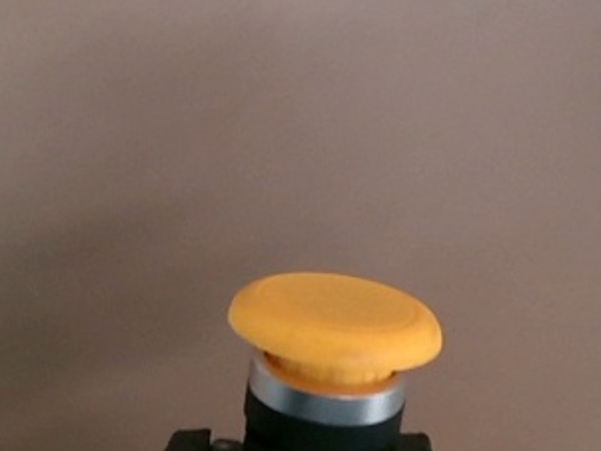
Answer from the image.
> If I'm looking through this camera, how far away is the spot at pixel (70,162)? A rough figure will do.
I'd say 41 cm.
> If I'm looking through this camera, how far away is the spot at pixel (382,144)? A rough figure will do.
I'd say 41 cm.
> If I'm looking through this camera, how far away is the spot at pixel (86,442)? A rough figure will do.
I'd say 46 cm.
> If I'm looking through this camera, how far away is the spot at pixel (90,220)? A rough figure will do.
I'd say 42 cm.
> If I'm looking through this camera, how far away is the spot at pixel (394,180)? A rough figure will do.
I'd say 42 cm.
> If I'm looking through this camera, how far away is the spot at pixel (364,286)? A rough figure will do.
I'd say 17 cm.
